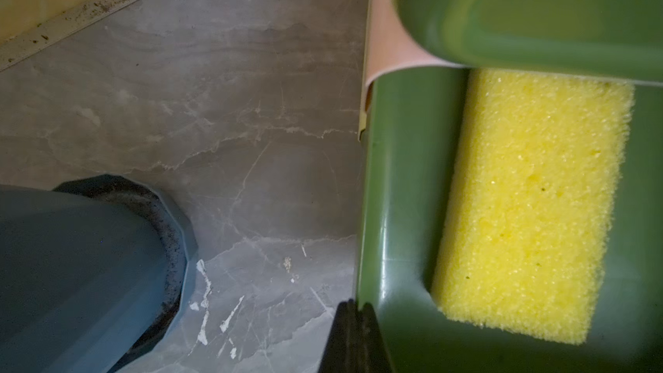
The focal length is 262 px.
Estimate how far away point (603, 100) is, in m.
0.120
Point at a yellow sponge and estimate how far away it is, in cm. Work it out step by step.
Location: (532, 205)
Opposite edges: (450, 187), (611, 216)
Apparent size = sqrt((611 - 450)^2 + (216 - 187)^2) = 164 px
Real size ≈ 7.6 cm
Depth = focal length * real size / apparent size = 262 * 7.6 / 164 = 12.1 cm
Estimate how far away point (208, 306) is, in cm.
20.9
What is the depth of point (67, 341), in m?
0.116
